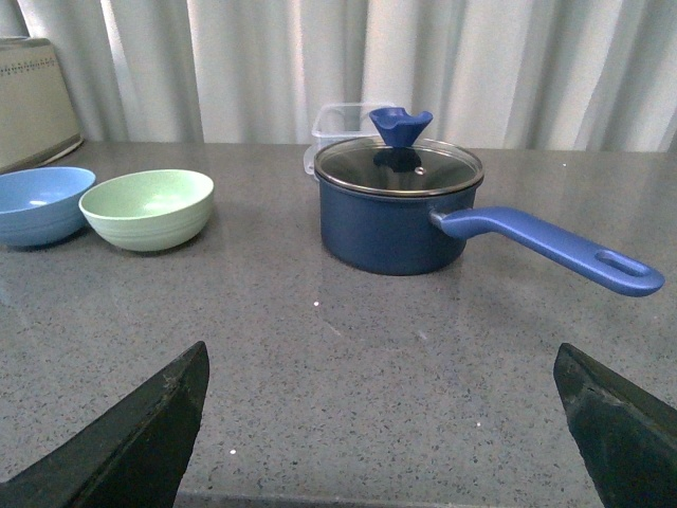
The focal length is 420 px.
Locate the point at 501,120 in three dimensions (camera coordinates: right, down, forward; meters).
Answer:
(0.296, -0.253, 0.762)

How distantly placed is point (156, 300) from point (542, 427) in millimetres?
326

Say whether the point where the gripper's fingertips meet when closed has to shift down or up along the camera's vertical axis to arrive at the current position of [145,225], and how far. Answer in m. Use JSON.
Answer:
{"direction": "up", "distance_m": 0.054}

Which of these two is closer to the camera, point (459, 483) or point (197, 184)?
point (459, 483)

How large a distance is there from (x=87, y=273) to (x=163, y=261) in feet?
0.239

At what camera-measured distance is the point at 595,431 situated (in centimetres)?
8.6

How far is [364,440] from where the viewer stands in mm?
258

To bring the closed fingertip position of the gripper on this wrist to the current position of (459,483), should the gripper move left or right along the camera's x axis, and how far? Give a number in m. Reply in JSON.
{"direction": "right", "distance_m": 0.060}

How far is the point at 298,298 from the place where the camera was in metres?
0.384

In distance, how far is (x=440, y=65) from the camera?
2.436 ft

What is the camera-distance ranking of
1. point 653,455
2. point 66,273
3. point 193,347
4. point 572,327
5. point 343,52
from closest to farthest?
point 653,455
point 193,347
point 572,327
point 66,273
point 343,52

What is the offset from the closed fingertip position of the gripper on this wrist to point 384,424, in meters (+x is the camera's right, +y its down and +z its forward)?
(0.021, 0.083, 0.167)

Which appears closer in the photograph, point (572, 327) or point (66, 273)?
point (572, 327)

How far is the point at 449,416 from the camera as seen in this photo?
27.3cm

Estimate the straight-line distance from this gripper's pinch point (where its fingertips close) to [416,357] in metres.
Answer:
0.231

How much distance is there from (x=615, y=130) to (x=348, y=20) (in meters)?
0.543

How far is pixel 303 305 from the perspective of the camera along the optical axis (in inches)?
14.81

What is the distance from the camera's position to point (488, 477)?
23.8 cm

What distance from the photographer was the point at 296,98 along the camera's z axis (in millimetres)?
776

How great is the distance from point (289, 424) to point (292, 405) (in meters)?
0.015

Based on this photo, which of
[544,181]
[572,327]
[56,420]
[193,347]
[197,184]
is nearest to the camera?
[193,347]

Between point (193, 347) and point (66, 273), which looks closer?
point (193, 347)

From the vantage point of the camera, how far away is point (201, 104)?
0.783m

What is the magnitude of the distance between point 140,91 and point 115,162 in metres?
0.154

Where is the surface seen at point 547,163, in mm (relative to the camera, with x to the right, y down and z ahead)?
(356, -163, 714)

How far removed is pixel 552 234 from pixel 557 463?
0.471 ft

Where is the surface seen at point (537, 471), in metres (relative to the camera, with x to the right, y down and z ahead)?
(0.115, 0.123, 0.241)
